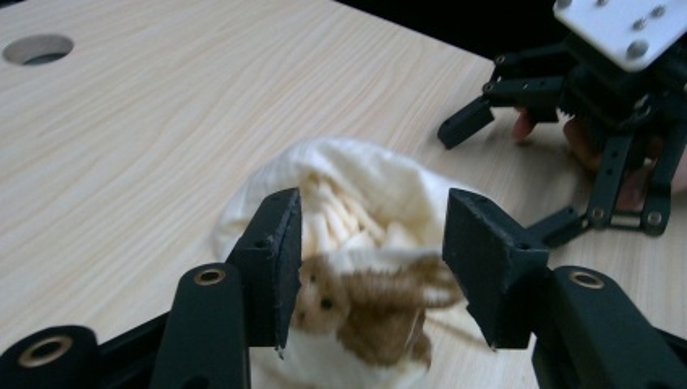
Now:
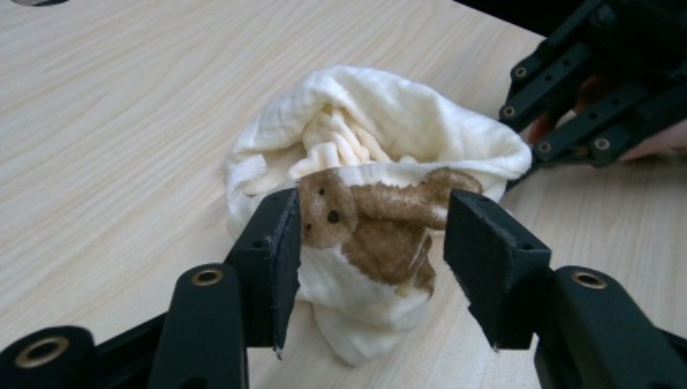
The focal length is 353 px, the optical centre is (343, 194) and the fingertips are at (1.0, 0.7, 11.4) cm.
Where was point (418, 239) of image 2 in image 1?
[411, 318]
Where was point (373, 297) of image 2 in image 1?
[371, 381]
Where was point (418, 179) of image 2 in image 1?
[407, 263]
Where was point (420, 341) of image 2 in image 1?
out of view
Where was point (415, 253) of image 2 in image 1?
[409, 332]
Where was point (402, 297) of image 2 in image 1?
[400, 373]
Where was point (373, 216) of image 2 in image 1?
[365, 305]
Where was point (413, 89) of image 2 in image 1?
[396, 162]
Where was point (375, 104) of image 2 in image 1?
[359, 175]
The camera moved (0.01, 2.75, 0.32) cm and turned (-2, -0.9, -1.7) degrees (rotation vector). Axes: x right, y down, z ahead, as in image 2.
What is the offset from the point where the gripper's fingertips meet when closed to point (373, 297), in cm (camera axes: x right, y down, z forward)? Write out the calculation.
Match in image 1: (371, 381)
Lens distortion: small
With the camera's turn undone = (371, 381) rotated by (2, 0.9, 1.7) degrees = (371, 367)
Disparity in y = 367 - 297 = 70 px
Pixels from centre = 367 - 194 = 173 px
Depth = (focal length * move down - pixels from centre * move ahead) / disparity = (353 * 2.75 - 173 * 0.32) / 70 = (970.75 - 55.36) / 70 = 915.39 / 70 = 13.1 cm
Right of the camera = (x - centre x) * depth / focal length = (373 - 343) * 13.1 / 353 = 1.1 cm
Down from the camera = (y - centre y) * depth / focal length = (297 - 194) * 13.1 / 353 = 3.8 cm
Offset = (right, down, depth) - fingertips = (1.1, 3.8, 13.1) - (1.0, 0.7, 11.4) = (0.1, 3.1, 1.7) cm
Between the fingers? no
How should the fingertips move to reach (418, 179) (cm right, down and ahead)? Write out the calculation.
Match in image 1: (407, 263)
Lens distortion: small
With the camera's turn undone = (407, 263) rotated by (2, 0.9, 1.7) degrees = (410, 252)
Disparity in y = 252 - 179 = 73 px
Pixels from centre = 252 - 194 = 58 px
Depth = (focal length * move down - pixels from centre * move ahead) / disparity = (353 * 2.75 - 58 * 0.32) / 73 = (970.75 - 18.56) / 73 = 952.19 / 73 = 13.0 cm
Right of the camera = (x - centre x) * depth / focal length = (418 - 343) * 13.0 / 353 = 2.8 cm
Down from the camera = (y - centre y) * depth / focal length = (179 - 194) * 13.0 / 353 = -0.6 cm
Offset = (right, down, depth) - fingertips = (2.8, -0.6, 13.0) - (1.0, 0.7, 11.4) = (1.8, -1.3, 1.6) cm
Between the fingers? no
